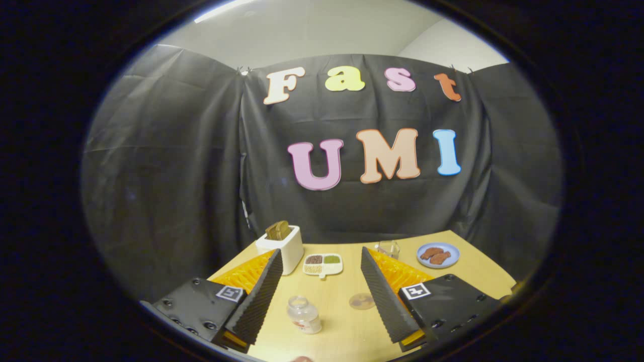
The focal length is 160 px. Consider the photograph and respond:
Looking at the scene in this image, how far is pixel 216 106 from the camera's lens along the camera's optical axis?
700 mm

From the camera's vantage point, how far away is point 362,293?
0.42 m

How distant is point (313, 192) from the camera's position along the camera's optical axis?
0.90 meters

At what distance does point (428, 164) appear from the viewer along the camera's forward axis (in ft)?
2.67

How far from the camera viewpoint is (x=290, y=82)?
2.754 feet

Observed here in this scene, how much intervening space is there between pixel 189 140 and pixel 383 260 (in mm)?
929

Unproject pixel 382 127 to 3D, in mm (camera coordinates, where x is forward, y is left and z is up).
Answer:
(822, -304, 377)

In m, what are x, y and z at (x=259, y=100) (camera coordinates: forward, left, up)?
(0.871, 0.442, 0.654)

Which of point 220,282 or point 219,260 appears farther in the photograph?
point 219,260

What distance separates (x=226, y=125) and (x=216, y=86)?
1.117 feet

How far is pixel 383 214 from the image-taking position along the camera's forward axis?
87.7cm

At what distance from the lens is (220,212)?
0.76m

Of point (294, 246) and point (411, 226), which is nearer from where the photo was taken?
point (294, 246)

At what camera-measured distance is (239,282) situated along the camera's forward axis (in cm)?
7.9

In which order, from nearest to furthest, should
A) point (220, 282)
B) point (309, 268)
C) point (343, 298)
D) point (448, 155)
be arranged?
1. point (220, 282)
2. point (343, 298)
3. point (309, 268)
4. point (448, 155)

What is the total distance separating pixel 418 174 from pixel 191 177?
3.915 ft

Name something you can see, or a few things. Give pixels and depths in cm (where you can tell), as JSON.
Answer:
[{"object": "coaster", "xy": [361, 301], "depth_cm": 38.0}, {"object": "bottle", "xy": [303, 315]}, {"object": "tabletop", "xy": [347, 332]}, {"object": "cup", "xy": [389, 248], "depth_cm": 55.5}]

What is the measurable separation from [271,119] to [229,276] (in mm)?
1000
